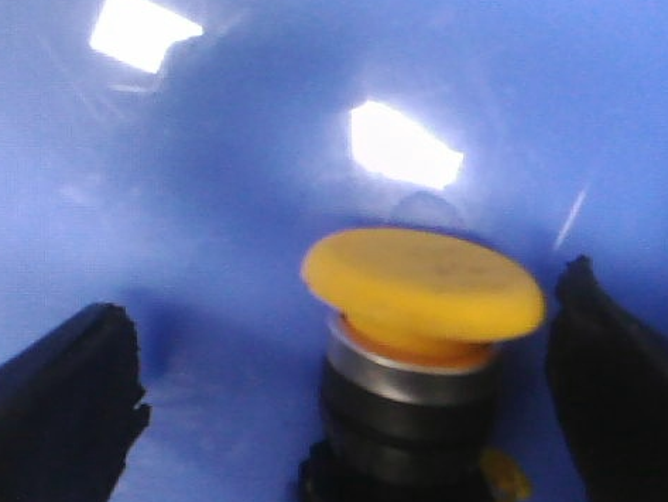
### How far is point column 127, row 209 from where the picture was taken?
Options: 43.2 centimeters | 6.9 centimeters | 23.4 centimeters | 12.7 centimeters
12.7 centimeters

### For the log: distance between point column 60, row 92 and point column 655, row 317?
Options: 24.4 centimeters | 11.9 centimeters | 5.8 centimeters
11.9 centimeters

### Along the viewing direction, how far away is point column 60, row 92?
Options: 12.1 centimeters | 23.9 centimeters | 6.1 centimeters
12.1 centimeters

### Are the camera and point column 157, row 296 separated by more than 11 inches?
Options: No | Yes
No

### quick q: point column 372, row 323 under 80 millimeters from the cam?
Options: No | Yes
No

